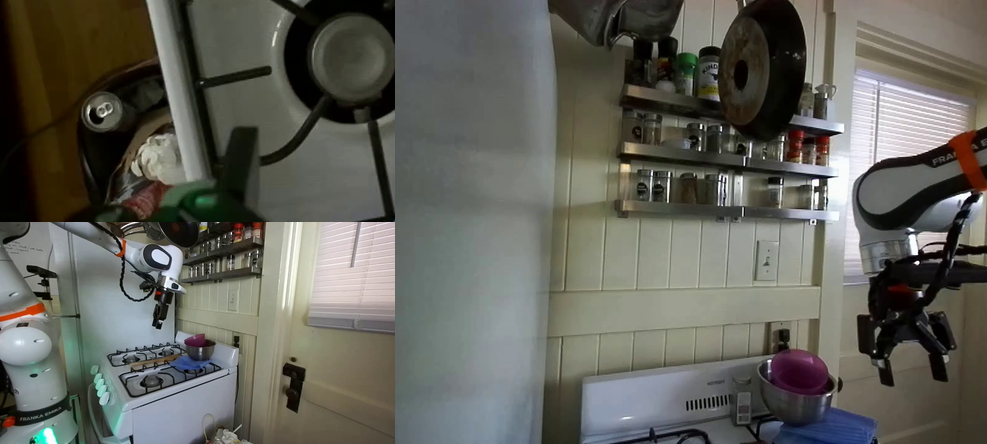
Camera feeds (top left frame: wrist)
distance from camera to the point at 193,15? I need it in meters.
Approximately 0.399 m
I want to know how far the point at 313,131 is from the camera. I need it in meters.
Approximately 0.395 m
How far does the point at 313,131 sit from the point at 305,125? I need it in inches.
Approximately 0.6 in
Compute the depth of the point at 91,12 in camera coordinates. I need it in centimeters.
Approximately 137.4 cm
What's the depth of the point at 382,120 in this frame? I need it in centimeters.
Approximately 38.6 cm
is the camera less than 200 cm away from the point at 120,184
Yes
